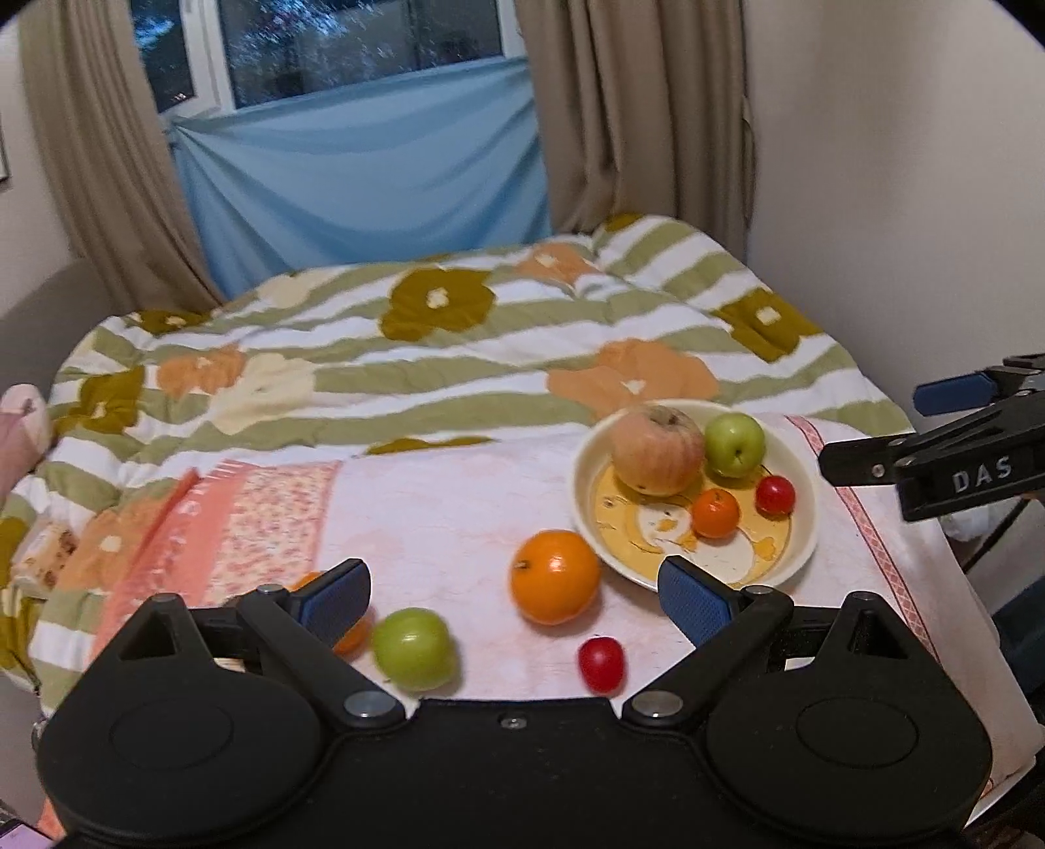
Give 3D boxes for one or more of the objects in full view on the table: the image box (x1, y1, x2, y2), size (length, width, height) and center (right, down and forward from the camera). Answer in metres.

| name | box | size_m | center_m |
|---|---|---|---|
| orange fruit | [509, 530, 600, 625] | [0.053, 0.047, 0.051] | [0.021, 0.104, 0.298] |
| orange fruit | [690, 488, 741, 539] | [0.033, 0.025, 0.036] | [0.139, 0.070, 0.333] |

